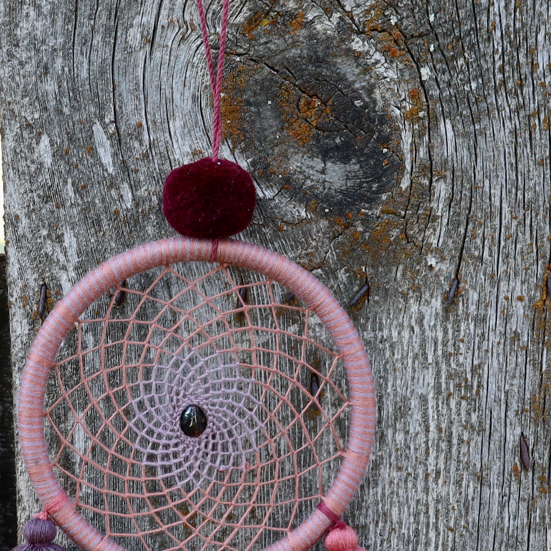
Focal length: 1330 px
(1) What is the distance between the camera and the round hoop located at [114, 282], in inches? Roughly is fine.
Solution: about 23 inches
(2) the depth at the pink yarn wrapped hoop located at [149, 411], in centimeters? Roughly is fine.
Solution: about 61 centimeters
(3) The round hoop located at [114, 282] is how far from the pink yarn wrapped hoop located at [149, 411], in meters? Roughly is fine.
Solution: about 0.06 meters
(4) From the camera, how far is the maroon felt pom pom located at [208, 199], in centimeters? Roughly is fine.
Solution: about 56 centimeters
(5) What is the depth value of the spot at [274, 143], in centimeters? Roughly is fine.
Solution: about 60 centimeters
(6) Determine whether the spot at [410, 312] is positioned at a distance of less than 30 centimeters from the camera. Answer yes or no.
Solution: no
